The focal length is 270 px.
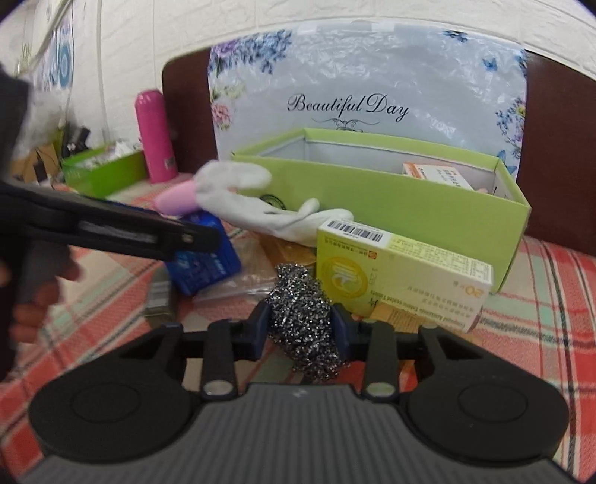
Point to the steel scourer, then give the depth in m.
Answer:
(303,316), 0.127 m

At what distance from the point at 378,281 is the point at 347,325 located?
80mm

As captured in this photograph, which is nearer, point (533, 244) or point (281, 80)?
point (533, 244)

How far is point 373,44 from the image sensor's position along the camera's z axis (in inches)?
10.76

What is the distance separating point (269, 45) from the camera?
33.3 cm

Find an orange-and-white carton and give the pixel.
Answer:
(438, 175)

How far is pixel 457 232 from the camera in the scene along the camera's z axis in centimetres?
18.8

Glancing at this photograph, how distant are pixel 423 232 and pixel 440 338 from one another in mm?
141

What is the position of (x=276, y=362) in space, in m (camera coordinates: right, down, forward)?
(-0.014, 0.079, 0.168)

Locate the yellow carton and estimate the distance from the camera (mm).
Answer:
(402,275), 162 mm

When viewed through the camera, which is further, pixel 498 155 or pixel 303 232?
pixel 498 155

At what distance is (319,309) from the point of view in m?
0.13

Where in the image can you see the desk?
(558, 298)

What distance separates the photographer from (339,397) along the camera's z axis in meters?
0.05

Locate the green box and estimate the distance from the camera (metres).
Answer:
(391,200), 0.205 metres

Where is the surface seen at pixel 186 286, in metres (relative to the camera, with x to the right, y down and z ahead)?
(-0.092, 0.037, 0.211)

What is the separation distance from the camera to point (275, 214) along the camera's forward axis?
0.673 feet

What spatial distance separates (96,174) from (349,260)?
0.51 metres

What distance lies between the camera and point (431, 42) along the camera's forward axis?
0.24 metres

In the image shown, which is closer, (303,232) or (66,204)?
(66,204)

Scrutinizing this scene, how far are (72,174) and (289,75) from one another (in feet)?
1.82

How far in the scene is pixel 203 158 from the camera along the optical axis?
50.2 cm
